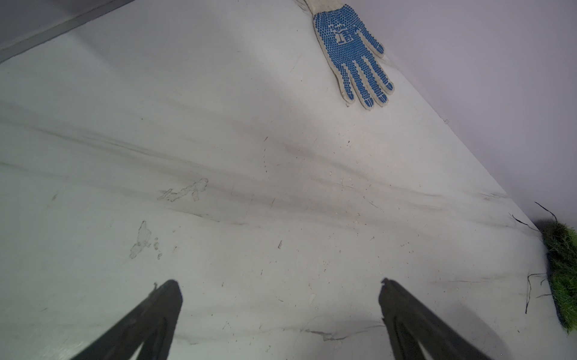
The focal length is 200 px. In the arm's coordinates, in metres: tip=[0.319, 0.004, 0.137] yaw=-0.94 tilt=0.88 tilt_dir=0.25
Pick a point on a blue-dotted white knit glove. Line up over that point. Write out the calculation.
Blue-dotted white knit glove: pixel (343, 35)
Where the gripper would land: (233, 269)
Gap right in the image ≈ 0.156 m
Gap up in the image ≈ 0.344 m
Image right, in the arm's axes = (cos(yaw), sin(yaw)) = (cos(-0.94), sin(-0.94)) = (0.590, -0.808)
Image up, in the arm's axes = (-sin(yaw), cos(yaw)) = (0.808, 0.590)
Move = gap right × image right + gap up × image up = 0.156 × (0.590, -0.808) + 0.344 × (0.808, 0.590) = (0.370, 0.077) m
Goal = tip + move = (0.319, 0.004) + (0.370, 0.077) = (0.689, 0.081) m
Distance to move = √(0.370² + 0.077²) = 0.378 m
Lined up before the move (within 0.02 m)? 0.378 ≥ 0.02, so no
